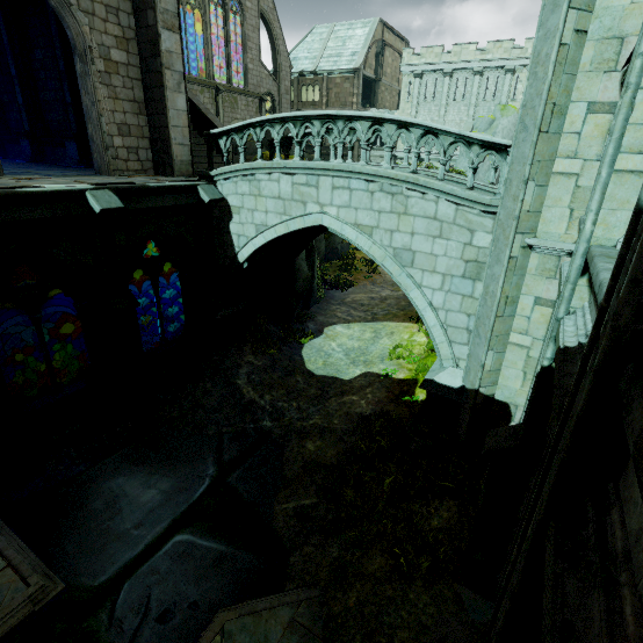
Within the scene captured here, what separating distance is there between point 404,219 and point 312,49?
48.5 metres

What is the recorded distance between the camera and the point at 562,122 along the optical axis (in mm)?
6467

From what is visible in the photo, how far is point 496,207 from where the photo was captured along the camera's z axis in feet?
25.2

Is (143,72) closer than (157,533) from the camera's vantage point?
No

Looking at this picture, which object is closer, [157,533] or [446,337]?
[157,533]

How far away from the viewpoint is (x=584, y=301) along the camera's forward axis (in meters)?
4.39

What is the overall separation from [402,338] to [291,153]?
1131cm

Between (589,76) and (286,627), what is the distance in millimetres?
10606

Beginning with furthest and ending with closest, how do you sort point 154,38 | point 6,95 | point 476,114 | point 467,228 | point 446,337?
point 476,114
point 6,95
point 154,38
point 446,337
point 467,228

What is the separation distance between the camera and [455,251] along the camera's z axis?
8546 mm

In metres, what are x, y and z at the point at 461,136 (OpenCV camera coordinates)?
(3.06, -4.03, 7.81)

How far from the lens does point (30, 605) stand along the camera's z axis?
6.68 meters

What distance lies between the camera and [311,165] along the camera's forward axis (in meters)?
9.60

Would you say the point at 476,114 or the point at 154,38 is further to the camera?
the point at 476,114

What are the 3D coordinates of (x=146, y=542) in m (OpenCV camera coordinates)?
(-3.54, 4.50, 7.90)

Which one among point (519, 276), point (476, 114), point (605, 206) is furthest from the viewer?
point (476, 114)

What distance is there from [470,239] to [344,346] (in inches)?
304

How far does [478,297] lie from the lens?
862 centimetres

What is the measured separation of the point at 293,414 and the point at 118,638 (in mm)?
6083

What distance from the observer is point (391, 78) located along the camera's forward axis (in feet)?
160

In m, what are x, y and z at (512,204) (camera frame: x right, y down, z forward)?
(3.79, -2.31, 7.10)

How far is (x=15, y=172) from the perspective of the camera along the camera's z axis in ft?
36.3

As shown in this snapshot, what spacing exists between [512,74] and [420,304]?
132 ft
